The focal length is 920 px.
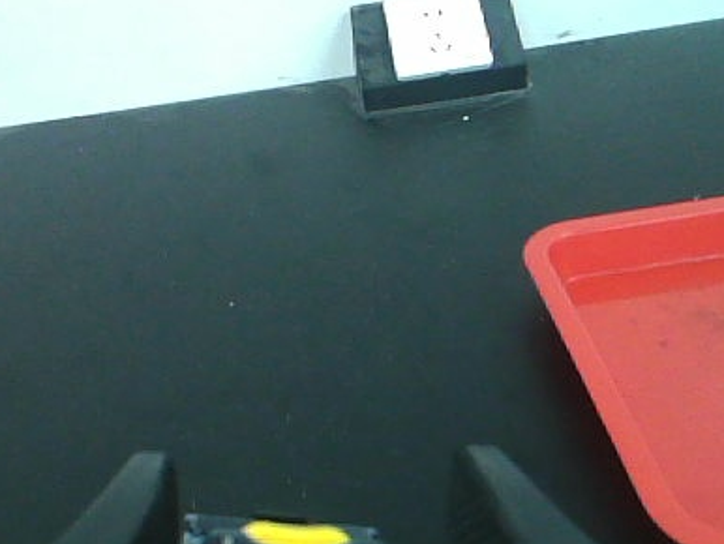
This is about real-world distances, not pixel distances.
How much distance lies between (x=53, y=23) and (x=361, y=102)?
0.30m

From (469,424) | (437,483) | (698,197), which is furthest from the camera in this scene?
(698,197)

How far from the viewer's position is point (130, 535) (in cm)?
9.0

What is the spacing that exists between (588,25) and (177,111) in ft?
1.33

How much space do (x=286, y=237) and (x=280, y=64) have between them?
0.29 m

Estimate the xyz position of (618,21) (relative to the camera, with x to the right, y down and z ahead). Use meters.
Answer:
(0.247, -0.242, 0.911)

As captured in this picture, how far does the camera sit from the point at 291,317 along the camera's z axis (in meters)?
0.59

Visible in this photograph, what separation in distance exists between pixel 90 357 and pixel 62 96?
0.41 m

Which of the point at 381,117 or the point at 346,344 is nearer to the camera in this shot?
the point at 346,344

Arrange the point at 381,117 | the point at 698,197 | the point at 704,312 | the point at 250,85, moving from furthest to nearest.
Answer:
the point at 250,85 → the point at 381,117 → the point at 698,197 → the point at 704,312

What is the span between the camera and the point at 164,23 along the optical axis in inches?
34.14

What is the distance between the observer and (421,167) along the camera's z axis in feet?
2.44

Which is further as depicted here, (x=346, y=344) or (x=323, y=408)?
(x=346, y=344)

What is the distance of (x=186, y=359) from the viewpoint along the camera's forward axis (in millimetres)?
571

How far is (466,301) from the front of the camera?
590 millimetres

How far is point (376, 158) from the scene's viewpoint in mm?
764

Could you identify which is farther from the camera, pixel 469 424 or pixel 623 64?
pixel 623 64

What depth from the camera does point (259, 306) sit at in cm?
60.9

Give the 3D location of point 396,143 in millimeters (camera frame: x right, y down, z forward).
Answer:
(30, -109, 782)

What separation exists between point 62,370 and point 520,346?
284 millimetres

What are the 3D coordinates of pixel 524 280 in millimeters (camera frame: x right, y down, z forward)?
(105, 6, 600)

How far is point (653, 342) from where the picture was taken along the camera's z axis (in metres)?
0.53

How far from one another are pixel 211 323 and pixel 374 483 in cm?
18.2
